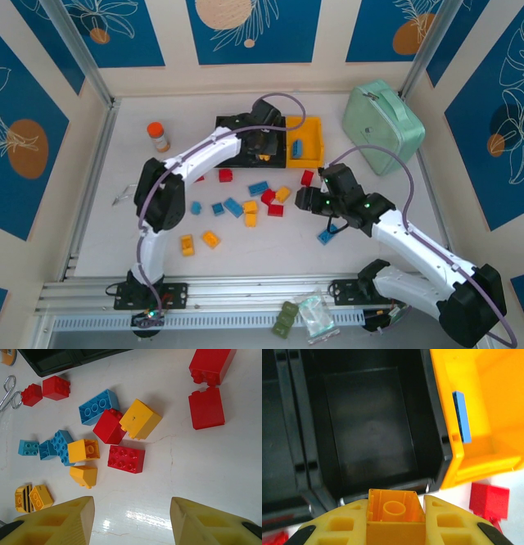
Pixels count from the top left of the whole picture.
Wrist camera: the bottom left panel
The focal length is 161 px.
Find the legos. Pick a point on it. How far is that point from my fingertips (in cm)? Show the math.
Where the fingertips would meet: pixel (132, 504), depth ≈ 9.4 cm
Legos: pixel (126, 459), depth ≈ 21.7 cm
Ahead = object depth - fingertip depth = 21.7 - 9.4 = 12.3 cm
Right of the fingertips ≈ -0.7 cm
Down from the fingertips ≈ -1.7 cm
Total distance = sqrt(ahead^2 + right^2 + down^2) = sqrt(12.3^2 + (-0.7)^2 + (-1.7)^2) = 12.4 cm
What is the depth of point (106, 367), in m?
0.267
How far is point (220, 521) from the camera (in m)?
0.069
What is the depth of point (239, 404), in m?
0.170
